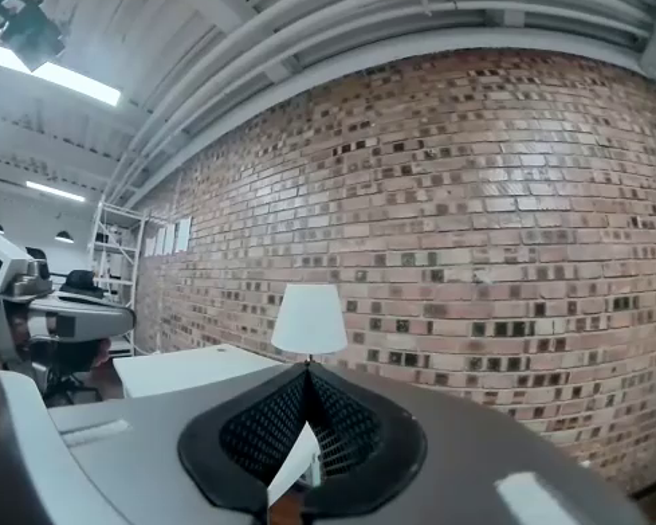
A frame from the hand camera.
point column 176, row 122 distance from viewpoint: 1396 millimeters
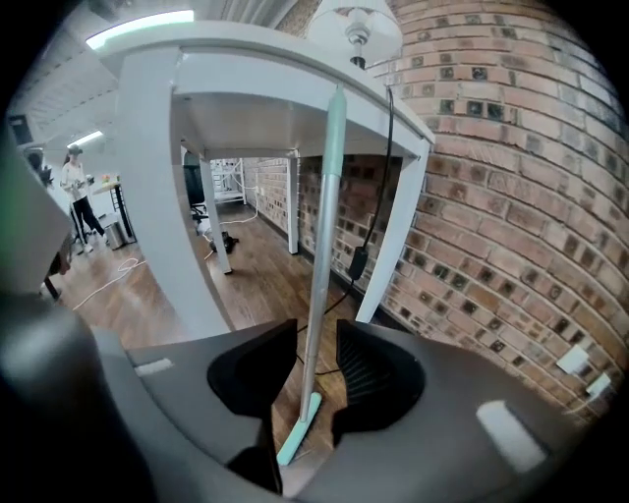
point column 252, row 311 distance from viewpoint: 673 millimeters
